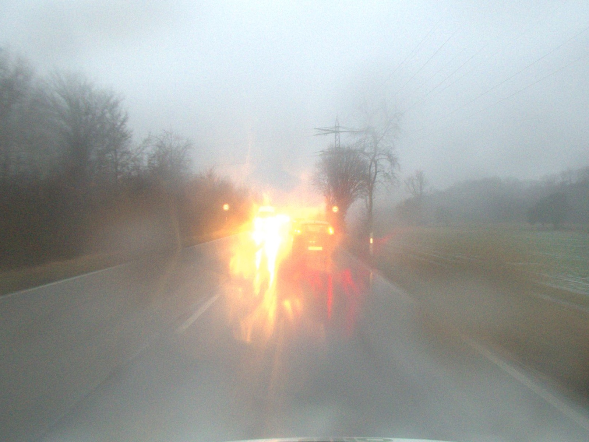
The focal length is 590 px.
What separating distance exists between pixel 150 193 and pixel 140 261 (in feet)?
78.3

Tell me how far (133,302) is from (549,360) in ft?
23.9

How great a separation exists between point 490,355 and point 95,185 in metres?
26.6

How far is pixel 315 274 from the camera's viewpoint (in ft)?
66.6

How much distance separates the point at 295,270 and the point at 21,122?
40.9ft

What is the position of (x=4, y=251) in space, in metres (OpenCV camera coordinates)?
(-9.70, 0.98, 20.25)

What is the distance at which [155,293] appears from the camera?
1219 cm

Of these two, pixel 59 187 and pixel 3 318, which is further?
pixel 59 187

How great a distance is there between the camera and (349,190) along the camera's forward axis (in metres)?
57.1

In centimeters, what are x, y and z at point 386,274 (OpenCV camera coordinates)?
(264, 147, 1701)

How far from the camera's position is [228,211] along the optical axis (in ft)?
189

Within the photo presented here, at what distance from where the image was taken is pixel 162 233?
81.6 ft

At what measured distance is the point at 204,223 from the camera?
57.4 m

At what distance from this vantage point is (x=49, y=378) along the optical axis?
19.0ft

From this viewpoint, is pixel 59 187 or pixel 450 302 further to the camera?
pixel 59 187

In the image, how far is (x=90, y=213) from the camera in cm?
2944

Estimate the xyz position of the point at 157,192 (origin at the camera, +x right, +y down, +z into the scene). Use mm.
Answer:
(-10020, -2023, 43738)

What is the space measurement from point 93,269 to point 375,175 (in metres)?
30.3

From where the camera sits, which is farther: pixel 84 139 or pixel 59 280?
pixel 84 139

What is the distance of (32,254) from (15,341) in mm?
15924

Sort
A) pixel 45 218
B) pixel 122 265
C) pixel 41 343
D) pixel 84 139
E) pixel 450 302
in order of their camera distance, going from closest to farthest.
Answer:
pixel 41 343, pixel 450 302, pixel 122 265, pixel 45 218, pixel 84 139

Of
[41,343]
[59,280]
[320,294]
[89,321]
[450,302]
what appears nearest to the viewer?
[41,343]

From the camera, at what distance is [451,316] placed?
971 cm
